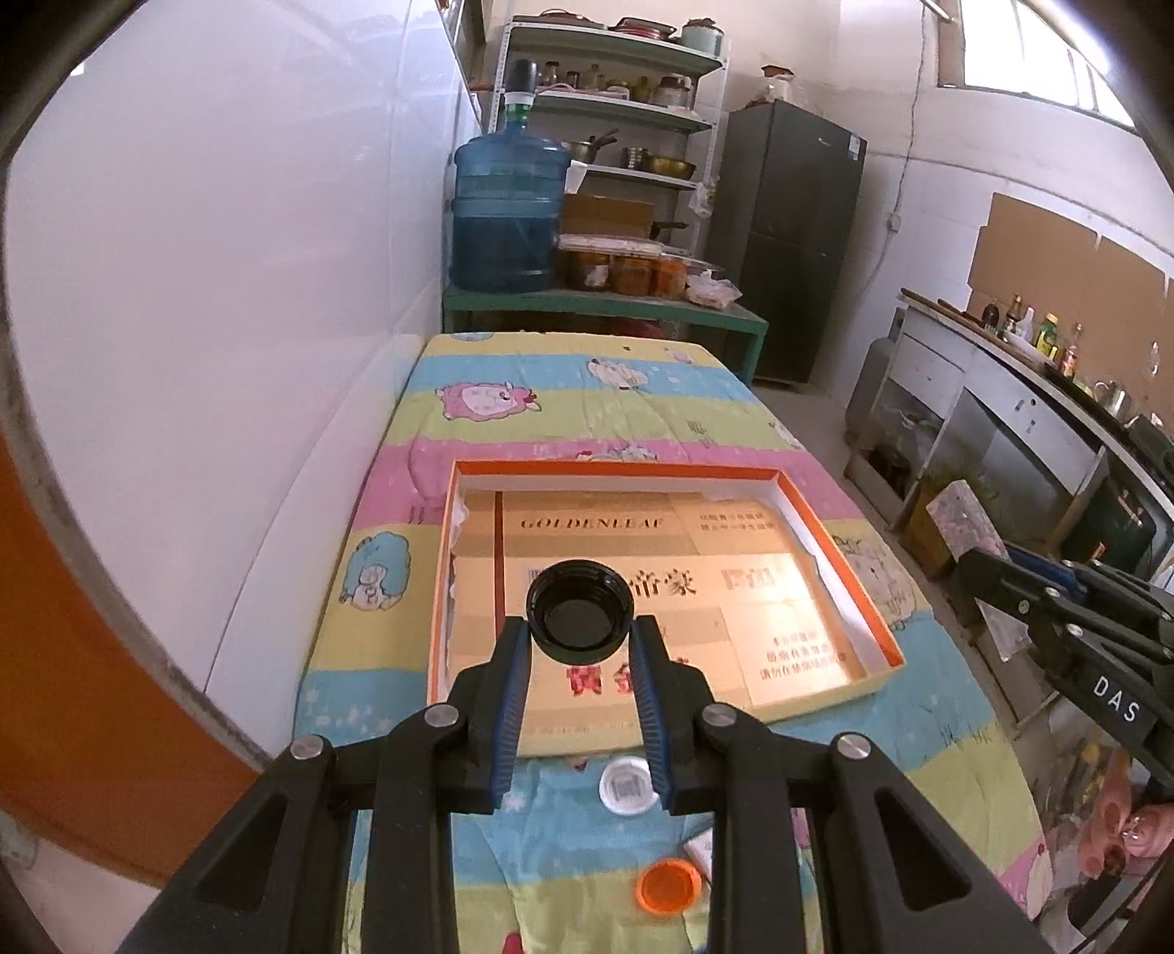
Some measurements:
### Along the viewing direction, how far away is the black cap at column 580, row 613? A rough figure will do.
5 in

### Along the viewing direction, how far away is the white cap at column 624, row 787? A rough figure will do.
8 in

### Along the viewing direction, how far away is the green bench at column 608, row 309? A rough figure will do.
38 in

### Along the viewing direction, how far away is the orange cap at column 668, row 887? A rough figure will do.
6 in

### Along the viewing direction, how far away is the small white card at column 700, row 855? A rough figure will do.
6 in

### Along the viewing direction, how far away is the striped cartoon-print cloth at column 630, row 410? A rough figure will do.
21 in

